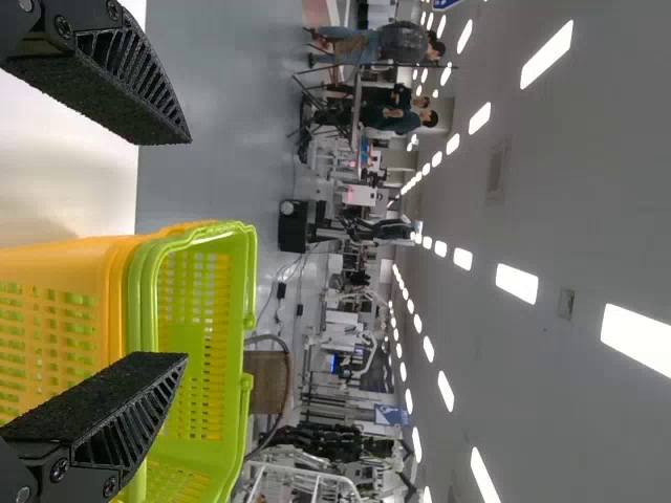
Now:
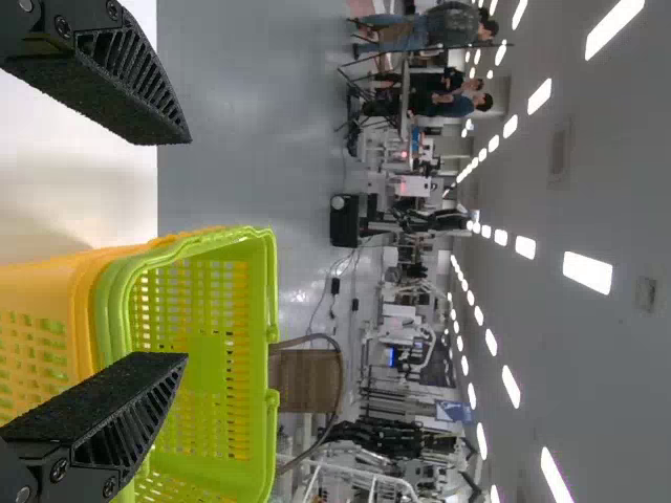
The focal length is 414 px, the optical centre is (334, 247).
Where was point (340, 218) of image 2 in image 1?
[288, 223]
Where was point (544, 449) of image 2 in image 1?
[474, 449]
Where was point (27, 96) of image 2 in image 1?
[29, 89]
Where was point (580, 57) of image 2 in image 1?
[516, 85]
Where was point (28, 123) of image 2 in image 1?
[29, 114]
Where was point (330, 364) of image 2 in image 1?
[278, 365]
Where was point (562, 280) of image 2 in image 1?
[494, 290]
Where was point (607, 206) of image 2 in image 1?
[536, 223]
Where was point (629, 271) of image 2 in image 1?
[552, 284]
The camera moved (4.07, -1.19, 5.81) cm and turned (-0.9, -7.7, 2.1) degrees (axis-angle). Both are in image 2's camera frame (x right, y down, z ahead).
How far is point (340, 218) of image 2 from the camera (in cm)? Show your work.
Match in image 1: (288, 223)
Lens distortion: small
Corrected for the turn = (288, 223) rotated by (0.9, 7.7, -2.1) degrees = (343, 217)
Disparity in x = 343 − 340 = 3 px, too small to triangulate
Estimated depth ≈ 455.1 cm
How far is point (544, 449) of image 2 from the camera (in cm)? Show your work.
Match in image 1: (474, 449)
Lens distortion: small
Corrected for the turn = (474, 449) rotated by (0.9, 7.7, -2.1) degrees = (546, 446)
Disparity in y = 446 − 449 = -3 px, too small to triangulate
Estimated depth ≈ 488.3 cm
